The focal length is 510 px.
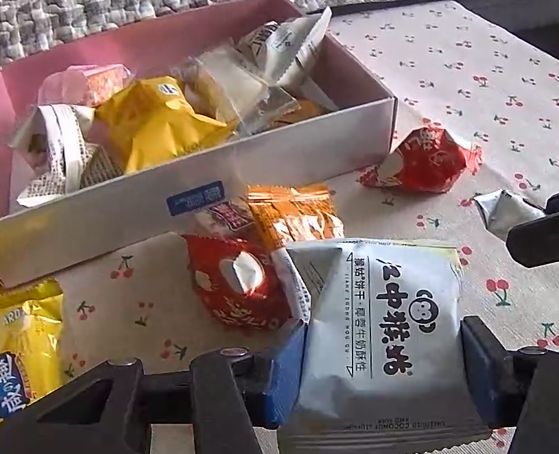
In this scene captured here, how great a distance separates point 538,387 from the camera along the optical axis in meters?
0.08

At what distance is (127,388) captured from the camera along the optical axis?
0.296ft

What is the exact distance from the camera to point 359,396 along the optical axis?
5.20 inches

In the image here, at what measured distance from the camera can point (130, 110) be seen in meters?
0.30

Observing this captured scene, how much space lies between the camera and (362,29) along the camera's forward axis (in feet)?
1.50

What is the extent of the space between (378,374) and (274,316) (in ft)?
0.32

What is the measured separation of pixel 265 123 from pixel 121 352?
0.15 metres

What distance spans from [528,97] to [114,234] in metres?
0.32

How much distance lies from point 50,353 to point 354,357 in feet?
0.52

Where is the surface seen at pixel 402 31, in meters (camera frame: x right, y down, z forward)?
(0.112, -0.186, 0.452)

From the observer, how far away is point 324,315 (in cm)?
14.7

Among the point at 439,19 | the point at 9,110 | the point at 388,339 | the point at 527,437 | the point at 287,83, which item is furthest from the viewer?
the point at 439,19

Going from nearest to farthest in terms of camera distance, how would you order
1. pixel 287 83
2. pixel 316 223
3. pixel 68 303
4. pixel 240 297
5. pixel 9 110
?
pixel 240 297, pixel 316 223, pixel 68 303, pixel 287 83, pixel 9 110

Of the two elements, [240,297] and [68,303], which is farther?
[68,303]

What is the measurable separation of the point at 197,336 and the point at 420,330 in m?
0.13

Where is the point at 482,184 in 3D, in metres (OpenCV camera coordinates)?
(0.124, -0.026, 0.296)

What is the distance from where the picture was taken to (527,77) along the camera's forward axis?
1.272 feet

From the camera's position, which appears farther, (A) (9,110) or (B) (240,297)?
(A) (9,110)

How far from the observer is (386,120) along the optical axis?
0.970 feet

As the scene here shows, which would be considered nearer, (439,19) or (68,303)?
(68,303)

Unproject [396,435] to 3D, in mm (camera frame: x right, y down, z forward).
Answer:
(30, 57, 129)

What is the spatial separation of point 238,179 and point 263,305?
88 mm

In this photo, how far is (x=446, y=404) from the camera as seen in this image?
0.420 feet
